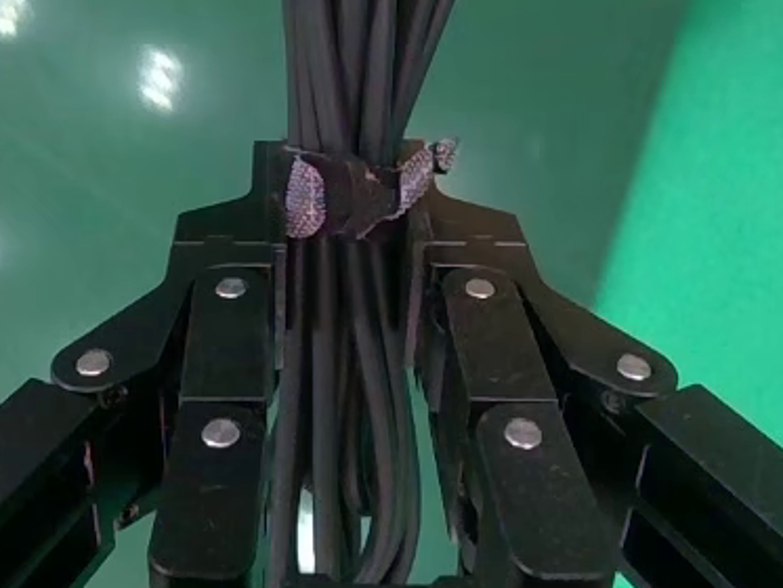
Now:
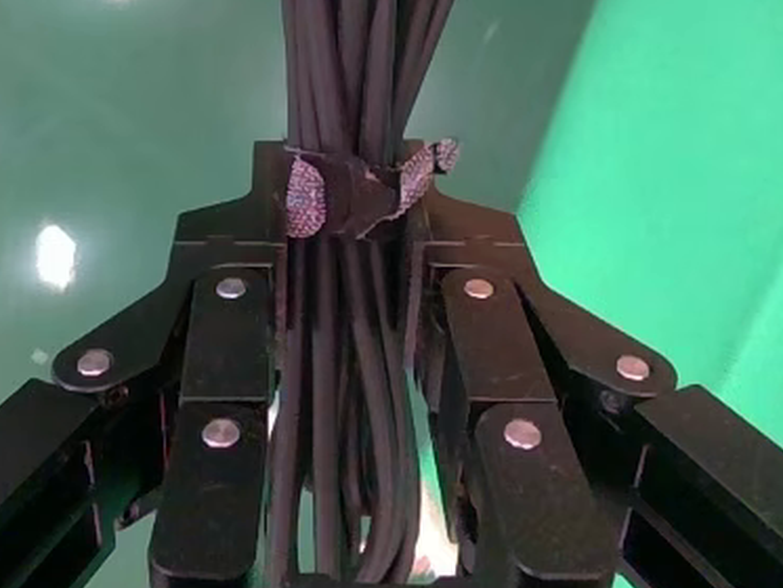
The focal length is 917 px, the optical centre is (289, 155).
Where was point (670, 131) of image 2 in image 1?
[720, 284]
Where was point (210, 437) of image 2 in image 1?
on the gripper
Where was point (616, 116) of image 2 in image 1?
[666, 269]
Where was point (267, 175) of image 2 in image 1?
on the gripper
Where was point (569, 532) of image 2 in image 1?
on the gripper
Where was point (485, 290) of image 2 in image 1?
on the gripper
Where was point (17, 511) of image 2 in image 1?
on the gripper
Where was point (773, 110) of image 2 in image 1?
out of view
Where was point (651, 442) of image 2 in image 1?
on the gripper
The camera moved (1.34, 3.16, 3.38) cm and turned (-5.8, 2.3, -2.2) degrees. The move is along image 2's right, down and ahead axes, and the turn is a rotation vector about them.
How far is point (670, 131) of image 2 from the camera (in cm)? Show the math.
Same point in image 1: (720, 284)
Lens distortion: small
Corrected for the turn = (720, 284) rotated by (5.8, -2.3, 2.2) degrees = (669, 204)
Disparity in y = 204 - 131 = 73 px
Pixels from centre = 204 - 155 = 49 px
Depth = (focal length × move down - pixels from centre × move ahead) / disparity = (917 × 3.16 - 49 × 3.38) / 73 = (2897.72 - 165.62) / 73 = 2732.1 / 73 = 37.4 cm
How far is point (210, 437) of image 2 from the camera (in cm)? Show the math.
Same point in image 1: it moves with the camera, so can't triangulate
Depth by eye ≈ 9.3 cm
